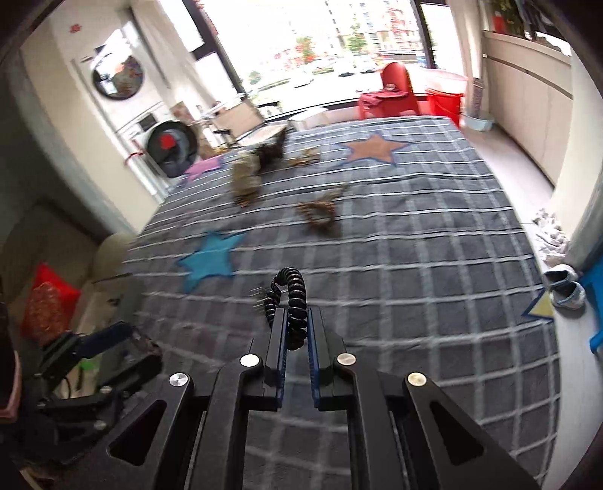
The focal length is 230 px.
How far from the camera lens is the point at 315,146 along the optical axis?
17.28 inches

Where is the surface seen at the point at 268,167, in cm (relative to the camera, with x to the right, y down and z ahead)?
(-5.3, -18.2, 44.4)

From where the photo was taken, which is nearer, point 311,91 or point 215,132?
point 215,132

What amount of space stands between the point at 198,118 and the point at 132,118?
0.65m

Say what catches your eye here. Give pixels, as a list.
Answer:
- black beaded bracelet (292, 298)

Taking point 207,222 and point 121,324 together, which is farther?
point 207,222

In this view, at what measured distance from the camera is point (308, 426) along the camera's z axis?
15.5cm

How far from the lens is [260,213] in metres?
0.35

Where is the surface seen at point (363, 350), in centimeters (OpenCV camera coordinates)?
(5.9, 7.9, 18.2)

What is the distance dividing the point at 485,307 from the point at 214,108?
2.02 m

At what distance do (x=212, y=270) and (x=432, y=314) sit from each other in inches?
10.83

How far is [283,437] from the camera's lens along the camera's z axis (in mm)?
154

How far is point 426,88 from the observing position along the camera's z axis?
118.8 centimetres

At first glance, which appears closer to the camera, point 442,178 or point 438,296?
point 438,296

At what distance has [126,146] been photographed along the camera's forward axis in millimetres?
1174

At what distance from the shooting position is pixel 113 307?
319 millimetres

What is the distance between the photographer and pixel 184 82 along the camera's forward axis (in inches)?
58.86

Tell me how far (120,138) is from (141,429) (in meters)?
1.83
